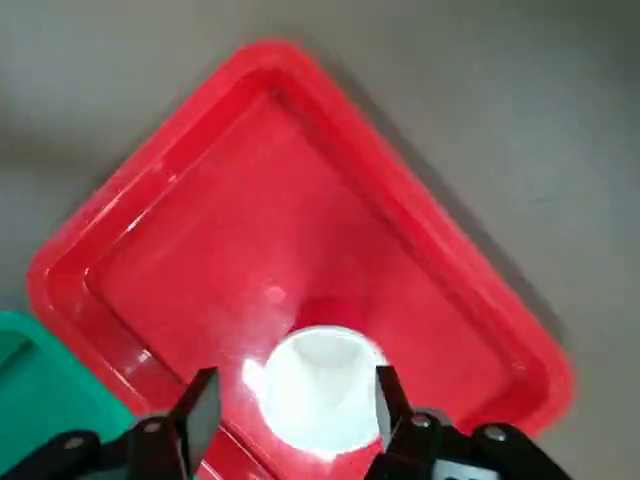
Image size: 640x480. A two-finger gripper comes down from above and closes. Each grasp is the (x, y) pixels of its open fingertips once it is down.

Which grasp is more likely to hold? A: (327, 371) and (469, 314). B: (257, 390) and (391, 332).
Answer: B

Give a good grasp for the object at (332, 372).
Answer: [[252, 355], [385, 371]]

